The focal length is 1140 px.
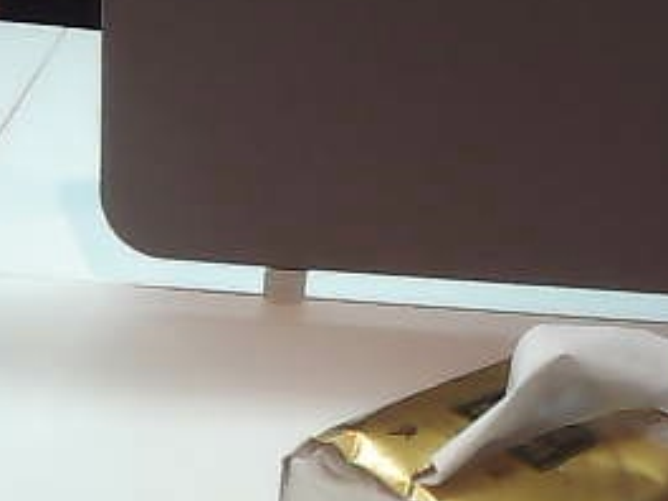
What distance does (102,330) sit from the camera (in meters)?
0.576

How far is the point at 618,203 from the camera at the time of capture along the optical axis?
2.050 feet

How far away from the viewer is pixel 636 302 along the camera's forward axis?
675 mm

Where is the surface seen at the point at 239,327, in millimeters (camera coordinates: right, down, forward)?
(-50, 40, 598)

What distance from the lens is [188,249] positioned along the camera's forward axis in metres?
0.614

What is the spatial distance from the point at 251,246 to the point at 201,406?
129 mm

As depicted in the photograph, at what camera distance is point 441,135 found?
0.603m

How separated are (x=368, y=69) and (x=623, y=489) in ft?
0.947

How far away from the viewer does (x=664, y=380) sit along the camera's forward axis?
401mm

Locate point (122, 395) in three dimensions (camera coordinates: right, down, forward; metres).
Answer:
(-0.095, 0.065, 0.510)

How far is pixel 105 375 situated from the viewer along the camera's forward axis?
527mm

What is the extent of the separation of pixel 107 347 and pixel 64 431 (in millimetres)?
87

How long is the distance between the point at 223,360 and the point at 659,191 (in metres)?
0.251

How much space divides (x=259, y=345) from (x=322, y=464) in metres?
0.220

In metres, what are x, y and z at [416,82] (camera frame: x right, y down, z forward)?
(0.041, -0.083, 0.591)

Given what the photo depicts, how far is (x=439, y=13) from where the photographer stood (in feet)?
1.905

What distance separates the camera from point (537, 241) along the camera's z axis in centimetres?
62.9
